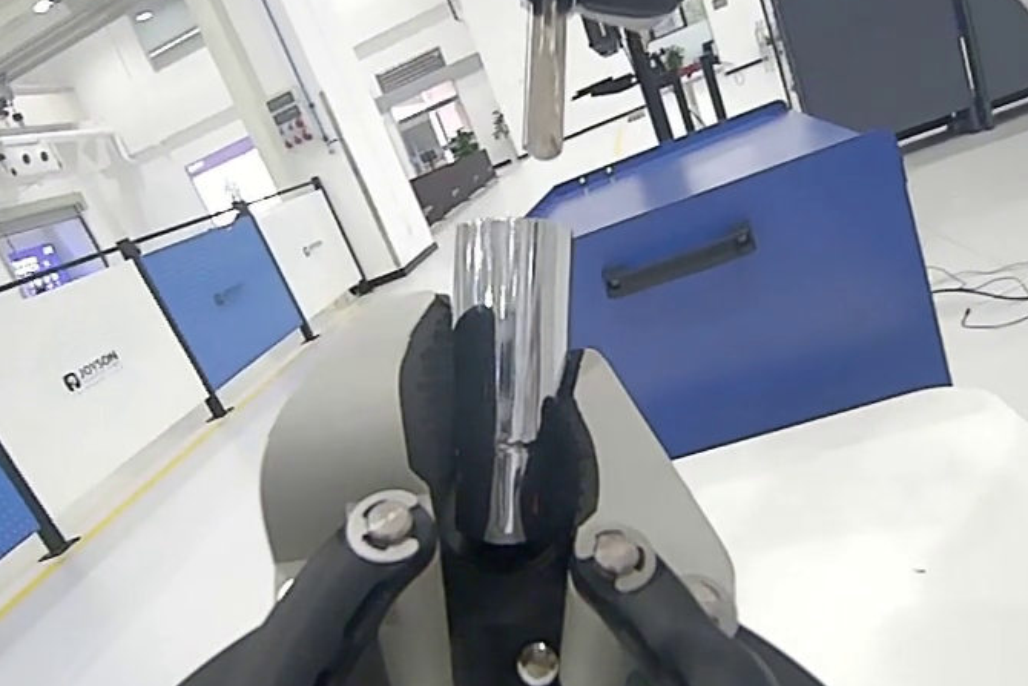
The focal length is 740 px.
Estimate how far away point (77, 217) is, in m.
6.065
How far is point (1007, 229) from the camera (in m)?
2.490
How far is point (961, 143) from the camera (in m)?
3.719
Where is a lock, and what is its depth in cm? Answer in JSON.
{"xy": [507, 312], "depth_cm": 11.4}
